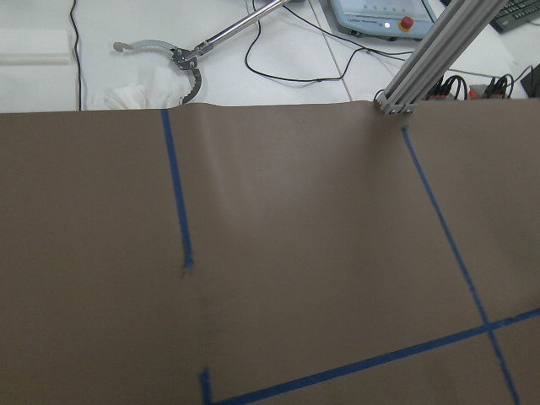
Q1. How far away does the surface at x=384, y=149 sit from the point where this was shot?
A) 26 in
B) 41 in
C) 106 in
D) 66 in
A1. A

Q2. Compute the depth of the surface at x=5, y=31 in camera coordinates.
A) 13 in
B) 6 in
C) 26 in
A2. C

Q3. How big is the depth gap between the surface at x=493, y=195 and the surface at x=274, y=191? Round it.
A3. 5 in.

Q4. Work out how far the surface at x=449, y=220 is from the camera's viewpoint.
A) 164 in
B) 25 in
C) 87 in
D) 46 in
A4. B

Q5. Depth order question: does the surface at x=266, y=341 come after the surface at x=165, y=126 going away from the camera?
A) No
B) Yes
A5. A

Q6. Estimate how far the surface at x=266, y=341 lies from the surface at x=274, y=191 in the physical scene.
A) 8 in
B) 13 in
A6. A

